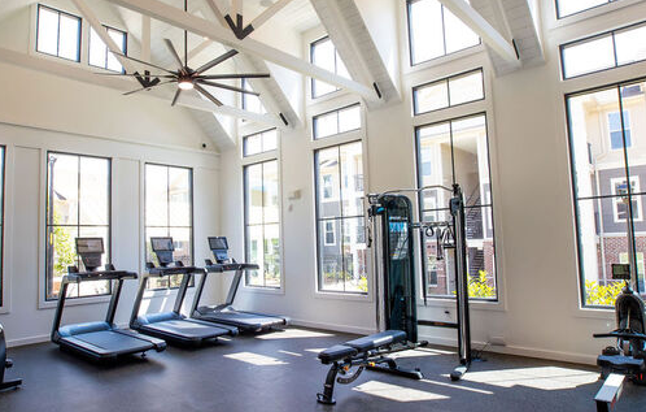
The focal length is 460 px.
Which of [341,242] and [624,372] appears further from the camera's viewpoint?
[341,242]

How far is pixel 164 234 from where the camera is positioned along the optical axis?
9.30 m

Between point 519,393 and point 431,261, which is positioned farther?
point 431,261

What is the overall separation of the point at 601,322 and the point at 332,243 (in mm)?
4295

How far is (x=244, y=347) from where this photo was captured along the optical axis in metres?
6.87

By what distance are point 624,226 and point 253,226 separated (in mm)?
6567

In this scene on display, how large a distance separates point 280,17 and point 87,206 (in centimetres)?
498

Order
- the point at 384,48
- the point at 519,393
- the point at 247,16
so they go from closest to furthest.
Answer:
the point at 519,393, the point at 384,48, the point at 247,16

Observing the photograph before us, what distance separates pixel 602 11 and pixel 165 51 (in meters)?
7.74

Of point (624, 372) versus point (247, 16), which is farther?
point (247, 16)

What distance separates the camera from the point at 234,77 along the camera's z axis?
5757 mm

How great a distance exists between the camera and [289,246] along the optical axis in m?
8.82

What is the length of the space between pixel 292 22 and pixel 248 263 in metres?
4.87

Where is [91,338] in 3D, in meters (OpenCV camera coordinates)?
(-3.43, 1.96, 6.70)

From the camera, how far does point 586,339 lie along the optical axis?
554cm

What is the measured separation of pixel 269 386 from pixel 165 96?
16.3 feet

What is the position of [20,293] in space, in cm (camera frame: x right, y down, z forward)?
(-489, 140, 727)

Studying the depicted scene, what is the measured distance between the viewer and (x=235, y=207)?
997cm

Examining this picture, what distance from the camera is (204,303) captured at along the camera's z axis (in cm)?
978

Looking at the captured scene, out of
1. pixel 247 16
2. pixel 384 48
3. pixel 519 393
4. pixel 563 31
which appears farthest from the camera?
pixel 247 16

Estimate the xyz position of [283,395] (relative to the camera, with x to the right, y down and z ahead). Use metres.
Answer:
(-0.41, 1.93, 4.66)

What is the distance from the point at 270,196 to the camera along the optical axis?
9.46 meters

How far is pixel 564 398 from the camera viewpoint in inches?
174
